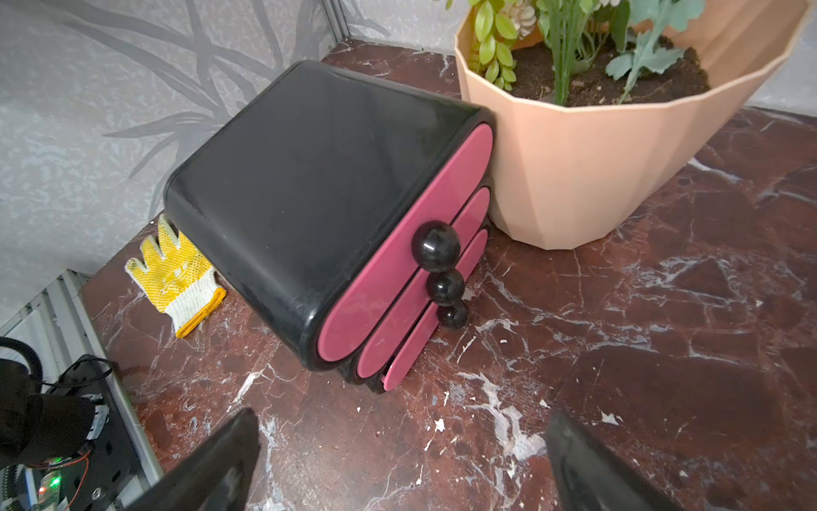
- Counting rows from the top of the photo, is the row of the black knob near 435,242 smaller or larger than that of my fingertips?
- Smaller.
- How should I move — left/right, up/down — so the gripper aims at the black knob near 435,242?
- Right by 2.0 cm, up by 1.9 cm.
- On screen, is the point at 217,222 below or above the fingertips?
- Above.
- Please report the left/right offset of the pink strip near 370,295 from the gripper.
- Left by 1.8 cm.
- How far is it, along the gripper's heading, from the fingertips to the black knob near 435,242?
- 9.6 cm.
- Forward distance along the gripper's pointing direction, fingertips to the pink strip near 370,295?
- 8.0 cm.
